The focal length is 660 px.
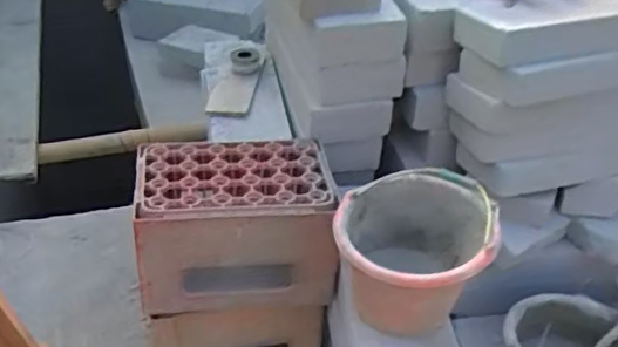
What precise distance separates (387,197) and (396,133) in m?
0.470

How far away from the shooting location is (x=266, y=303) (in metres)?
1.519

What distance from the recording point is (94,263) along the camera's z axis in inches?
81.42

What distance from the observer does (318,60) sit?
5.105ft

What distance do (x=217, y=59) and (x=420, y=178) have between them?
0.883 meters

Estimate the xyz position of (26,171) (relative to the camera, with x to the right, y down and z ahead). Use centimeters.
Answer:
(-96.9, -0.9, 216.9)

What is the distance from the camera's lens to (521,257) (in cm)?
164.8

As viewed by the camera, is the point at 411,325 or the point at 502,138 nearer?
the point at 411,325

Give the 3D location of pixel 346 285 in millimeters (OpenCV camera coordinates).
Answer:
(77, 237, 1388)

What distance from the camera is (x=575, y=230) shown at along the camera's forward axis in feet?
5.555

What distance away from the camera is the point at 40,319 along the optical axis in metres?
1.917

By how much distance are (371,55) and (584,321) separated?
797 millimetres

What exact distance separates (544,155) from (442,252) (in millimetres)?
375

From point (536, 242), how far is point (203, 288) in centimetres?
82.3

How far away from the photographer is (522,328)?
158.3 centimetres

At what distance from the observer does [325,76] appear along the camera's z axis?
1.579 metres

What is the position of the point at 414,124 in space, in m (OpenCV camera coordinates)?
(0.267, -0.123, 1.751)

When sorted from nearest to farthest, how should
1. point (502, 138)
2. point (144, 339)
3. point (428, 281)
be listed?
point (428, 281), point (502, 138), point (144, 339)

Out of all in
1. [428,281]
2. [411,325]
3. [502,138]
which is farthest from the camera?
[502,138]

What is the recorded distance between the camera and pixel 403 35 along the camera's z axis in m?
1.570

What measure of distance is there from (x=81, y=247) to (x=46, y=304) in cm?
22.5

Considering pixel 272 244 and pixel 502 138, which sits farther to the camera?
pixel 502 138

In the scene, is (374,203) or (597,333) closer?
(374,203)
